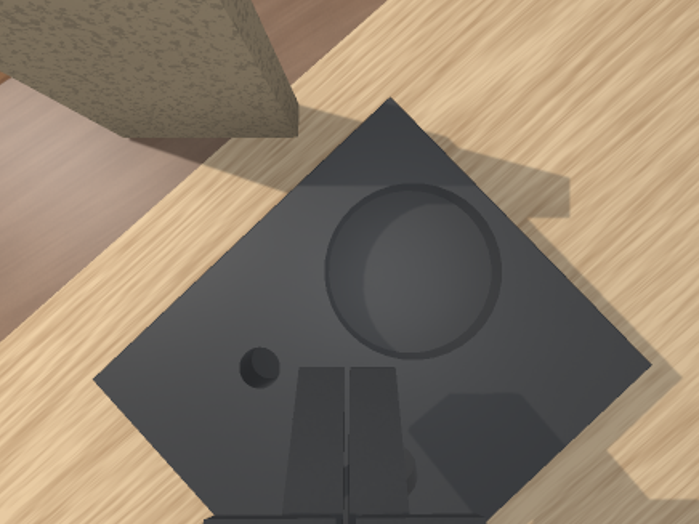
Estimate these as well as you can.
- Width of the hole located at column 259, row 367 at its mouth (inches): 0.5
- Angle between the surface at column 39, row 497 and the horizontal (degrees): 0
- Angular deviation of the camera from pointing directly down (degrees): 4
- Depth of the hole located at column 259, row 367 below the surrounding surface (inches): 0.5
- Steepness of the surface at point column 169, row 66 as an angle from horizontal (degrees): 90
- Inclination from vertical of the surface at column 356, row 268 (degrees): 90
